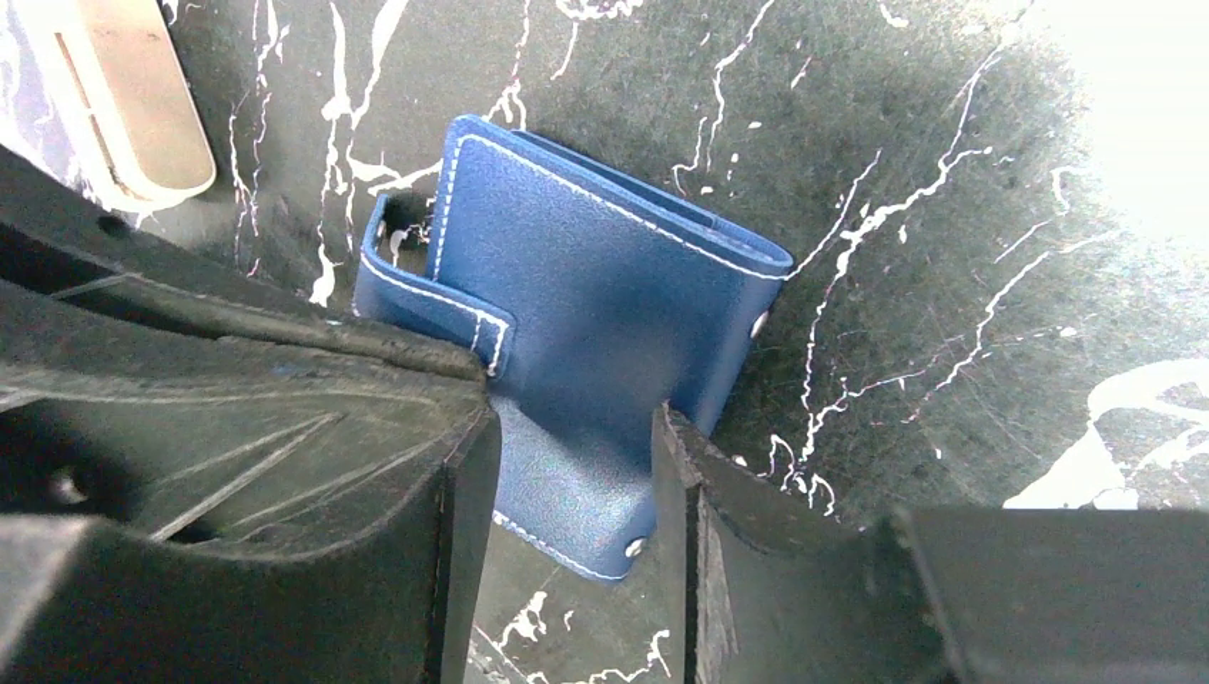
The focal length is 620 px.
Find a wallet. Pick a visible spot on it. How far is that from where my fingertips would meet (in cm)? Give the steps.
Where the fingertips would meet: at (572, 421), depth ≈ 14.9 cm
Wallet: at (602, 288), depth ≈ 13.2 cm
Forward = object depth - fingertip depth = 13.2 - 14.9 = -1.7 cm
Right of the fingertips ≈ 0.7 cm
Down from the fingertips ≈ -3.0 cm
Straight-line distance = √(forward² + right² + down²) = √((-1.7)² + 0.7² + (-3.0)²) = 3.5 cm
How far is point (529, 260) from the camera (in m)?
0.14
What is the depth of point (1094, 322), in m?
0.11
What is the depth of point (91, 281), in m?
0.11
